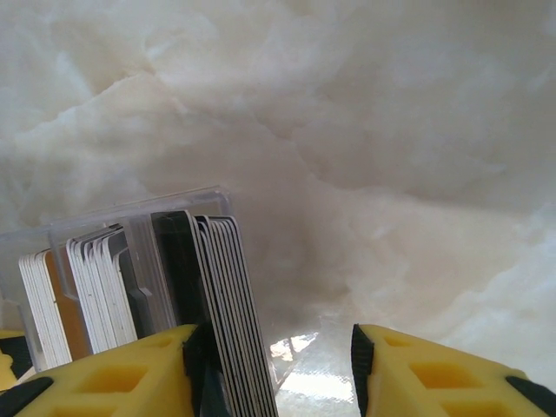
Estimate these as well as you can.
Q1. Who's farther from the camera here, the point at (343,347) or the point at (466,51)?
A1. The point at (343,347).

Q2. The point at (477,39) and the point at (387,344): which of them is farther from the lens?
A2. The point at (477,39).

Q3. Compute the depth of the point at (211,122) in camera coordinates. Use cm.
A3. 14.9 centimeters.

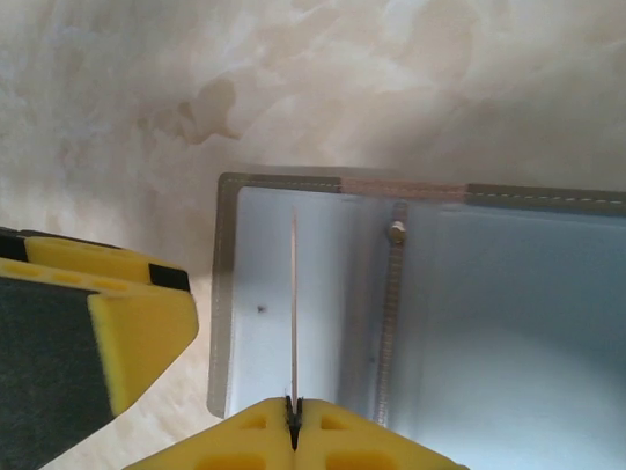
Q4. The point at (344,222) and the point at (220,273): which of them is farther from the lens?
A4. The point at (220,273).

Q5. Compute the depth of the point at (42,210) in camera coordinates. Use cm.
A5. 32.0 centimeters.

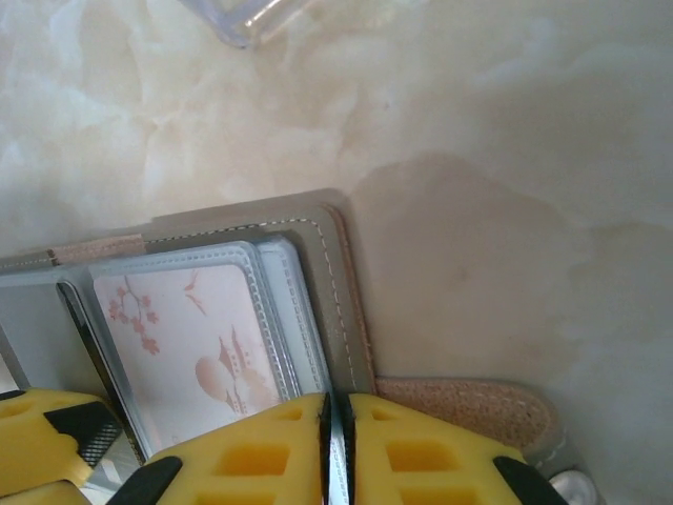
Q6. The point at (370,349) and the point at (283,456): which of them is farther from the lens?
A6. The point at (370,349).

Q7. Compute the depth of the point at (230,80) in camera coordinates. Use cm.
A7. 8.7 centimeters.

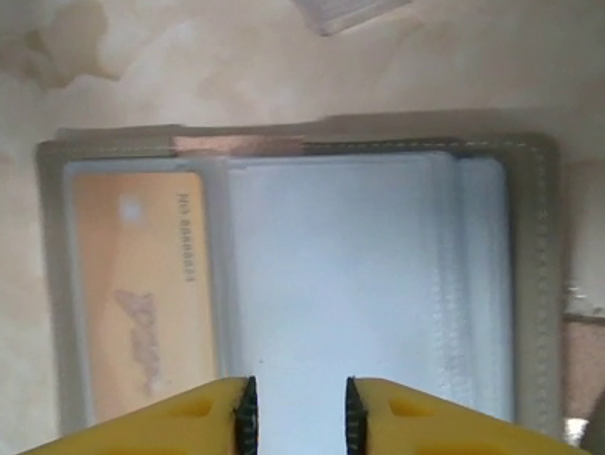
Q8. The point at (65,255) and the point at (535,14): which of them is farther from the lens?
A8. The point at (65,255).

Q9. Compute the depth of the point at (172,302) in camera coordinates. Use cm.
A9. 18.6 centimeters.

